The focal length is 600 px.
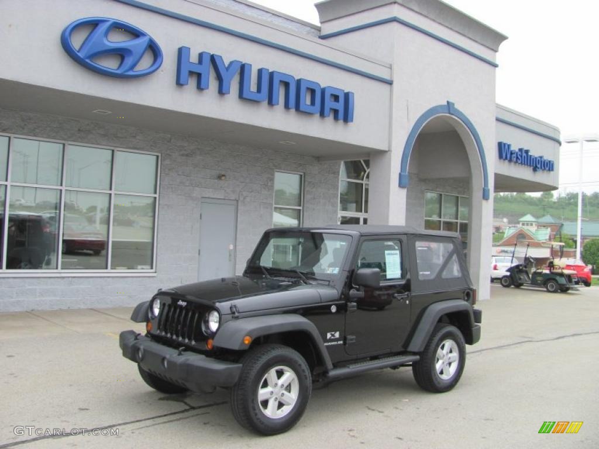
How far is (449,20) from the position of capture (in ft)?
50.3

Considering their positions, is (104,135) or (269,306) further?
(104,135)

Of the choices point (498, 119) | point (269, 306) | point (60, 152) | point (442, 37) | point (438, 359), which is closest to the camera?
point (269, 306)

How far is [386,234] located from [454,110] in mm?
10178

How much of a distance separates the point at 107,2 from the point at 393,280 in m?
6.33

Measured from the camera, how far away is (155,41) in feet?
31.9

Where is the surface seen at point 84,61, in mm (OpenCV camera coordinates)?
(-3173, -2405, 8891)

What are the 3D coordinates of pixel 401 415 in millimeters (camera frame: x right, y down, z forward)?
(985, 1843, 5812)

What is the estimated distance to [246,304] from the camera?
518cm

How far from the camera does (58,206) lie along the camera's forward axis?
441 inches

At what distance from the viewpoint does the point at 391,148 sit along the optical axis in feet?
44.9

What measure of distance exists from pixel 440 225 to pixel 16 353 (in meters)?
15.5

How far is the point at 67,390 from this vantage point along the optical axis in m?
6.26

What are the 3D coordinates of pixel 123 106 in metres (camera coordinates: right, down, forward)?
(-2.90, -1.95, 9.91)

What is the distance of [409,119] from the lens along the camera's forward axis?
14.2 metres

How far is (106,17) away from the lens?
30.3ft

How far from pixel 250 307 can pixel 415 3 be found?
11.3m

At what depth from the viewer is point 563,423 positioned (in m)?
5.67

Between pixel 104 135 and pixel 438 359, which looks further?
pixel 104 135

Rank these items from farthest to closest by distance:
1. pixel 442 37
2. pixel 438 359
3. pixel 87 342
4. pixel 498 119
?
pixel 498 119, pixel 442 37, pixel 87 342, pixel 438 359

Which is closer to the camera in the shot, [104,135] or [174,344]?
[174,344]

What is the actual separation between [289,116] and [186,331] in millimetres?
7206

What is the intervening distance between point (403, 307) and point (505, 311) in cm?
935
